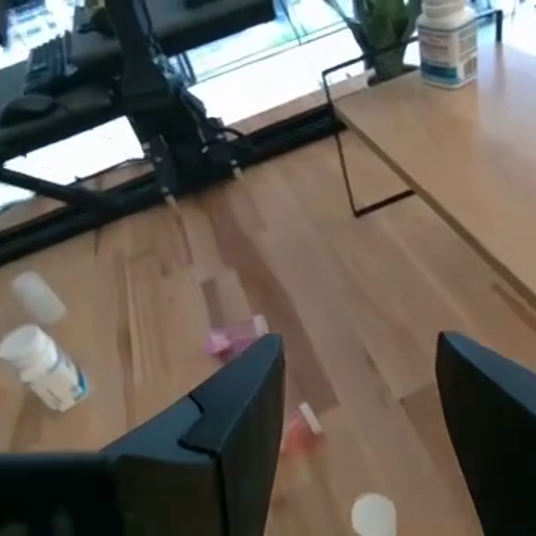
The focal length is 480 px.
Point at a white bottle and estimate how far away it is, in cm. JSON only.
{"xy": [52, 377], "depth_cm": 43.8}
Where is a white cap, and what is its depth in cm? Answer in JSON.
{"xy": [26, 343], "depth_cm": 42.3}
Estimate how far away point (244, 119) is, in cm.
83.6
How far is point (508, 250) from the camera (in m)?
0.288
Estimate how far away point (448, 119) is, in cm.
41.2
